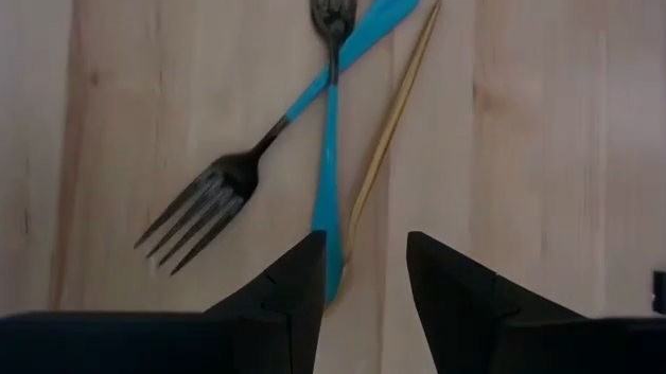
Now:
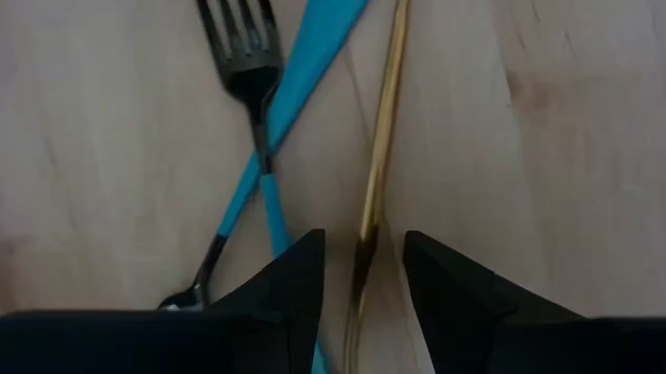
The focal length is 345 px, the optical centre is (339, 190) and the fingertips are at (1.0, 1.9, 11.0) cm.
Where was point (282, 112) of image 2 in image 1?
[349, 54]
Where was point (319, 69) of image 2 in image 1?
[375, 37]
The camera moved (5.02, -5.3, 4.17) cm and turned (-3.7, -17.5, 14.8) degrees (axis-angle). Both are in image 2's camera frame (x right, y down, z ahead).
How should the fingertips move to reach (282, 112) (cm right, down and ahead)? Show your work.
Match in image 1: (349, 54)
Lens distortion: small
Without the rotation = (349, 54) rotated by (3.7, 17.5, -14.8) degrees = (418, 9)
Disparity in x = 418 − 282 = 136 px
Pixels from centre = 418 − 339 = 79 px
Depth = (focal length × move right − pixels from centre × move ahead) ÷ disparity = (345 × 5.02 − 79 × 4.17) ÷ 136 = (1731.9 − 329.43) ÷ 136 = 1402.47 ÷ 136 = 10.3 cm
Right of the camera = (x − centre x) × depth ÷ focal length = (282 − 339) × 10.3 ÷ 345 = -1.7 cm
Down from the camera = (y − centre y) × depth ÷ focal length = (112 − 190) × 10.3 ÷ 345 = -2.3 cm
From the fingertips = (right, down, depth) − fingertips = (-1.7, -2.3, 10.3) − (1.0, 1.9, 11.0) = (-2.7, -4.2, -0.7) cm
Would the fingertips close on that exact spot? no
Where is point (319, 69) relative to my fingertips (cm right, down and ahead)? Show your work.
Match in image 1: (375, 37)
Lens distortion: small
Without the rotation = (375, 37) rotated by (3.7, 17.5, -14.8) degrees = (441, -21)
Disparity in x = 441 − 319 = 122 px
Pixels from centre = 441 − 339 = 102 px
Depth = (focal length × move right − pixels from centre × move ahead) ÷ disparity = (345 × 5.02 − 102 × 4.17) ÷ 122 = (1731.9 − 425.34) ÷ 122 = 1306.56 ÷ 122 = 10.7 cm
Right of the camera = (x − centre x) × depth ÷ focal length = (319 − 339) × 10.7 ÷ 345 = -0.6 cm
Down from the camera = (y − centre y) × depth ÷ focal length = (69 − 190) × 10.7 ÷ 345 = -3.8 cm
From the fingertips = (right, down, depth) − fingertips = (-0.6, -3.8, 10.7) − (1.0, 1.9, 11.0) = (-1.6, -5.7, -0.3) cm
Would the fingertips close on that exact spot? no
